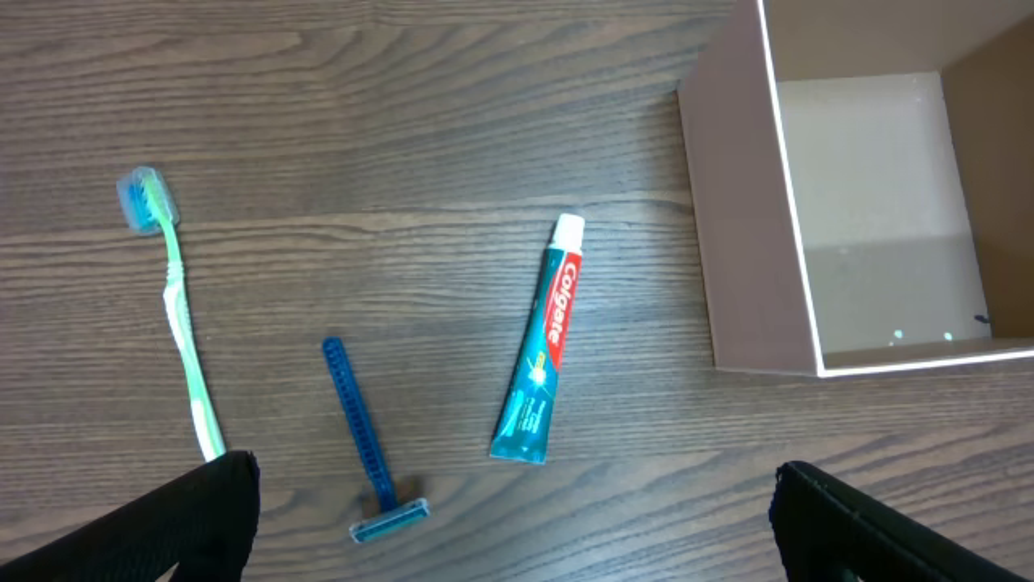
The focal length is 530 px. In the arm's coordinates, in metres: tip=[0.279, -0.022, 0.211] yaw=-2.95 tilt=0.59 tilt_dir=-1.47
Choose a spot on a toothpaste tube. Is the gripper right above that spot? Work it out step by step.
Toothpaste tube: pixel (522, 430)
Where the gripper would land: (494, 399)
Gap right in the picture: about 0.016 m
Gap up in the picture: about -0.016 m
Picture right, in the arm's axes = (cos(yaw), sin(yaw)) = (cos(-2.95), sin(-2.95)) = (-0.982, -0.190)
Picture up, in the arm's axes = (-sin(yaw), cos(yaw)) = (0.190, -0.982)
Move = gap right * picture right + gap up * picture up = 0.016 * (-0.982, -0.190) + (-0.016) * (0.190, -0.982) = (-0.019, 0.013) m
Target = tip + move = (0.279, -0.022) + (-0.019, 0.013) = (0.260, -0.009) m
Length of the move = sqrt((-0.019)^2 + 0.013^2) = 0.023 m
Lined up (within 0.02 m)? 0.023 >= 0.02, so no
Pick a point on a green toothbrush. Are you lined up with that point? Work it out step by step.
Green toothbrush: pixel (146, 199)
Where the gripper would land: (494, 399)
Gap right in the picture: about -0.205 m
Gap up in the picture: about 0.115 m
Picture right, in the arm's axes = (cos(yaw), sin(yaw)) = (cos(-2.95), sin(-2.95)) = (-0.982, -0.190)
Picture up, in the arm's axes = (-sin(yaw), cos(yaw)) = (0.190, -0.982)
Move = gap right * picture right + gap up * picture up = -0.205 * (-0.982, -0.190) + 0.115 * (0.190, -0.982) = (0.223, -0.074) m
Target = tip + move = (0.279, -0.022) + (0.223, -0.074) = (0.502, -0.096) m
Length of the move = sqrt(0.223^2 + (-0.074)^2) = 0.235 m
Lined up (within 0.02 m)? 0.235 >= 0.02, so no
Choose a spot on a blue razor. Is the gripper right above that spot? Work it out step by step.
Blue razor: pixel (399, 516)
Where the gripper would land: (494, 399)
Gap right in the picture: about -0.051 m
Gap up in the picture: about -0.061 m
Picture right, in the arm's axes = (cos(yaw), sin(yaw)) = (cos(-2.95), sin(-2.95)) = (-0.982, -0.190)
Picture up, in the arm's axes = (-sin(yaw), cos(yaw)) = (0.190, -0.982)
Move = gap right * picture right + gap up * picture up = -0.051 * (-0.982, -0.190) + (-0.061) * (0.190, -0.982) = (0.038, 0.070) m
Target = tip + move = (0.279, -0.022) + (0.038, 0.070) = (0.317, 0.048) m
Length of the move = sqrt(0.038^2 + 0.070^2) = 0.080 m
Lined up (within 0.02 m)? 0.080 >= 0.02, so no
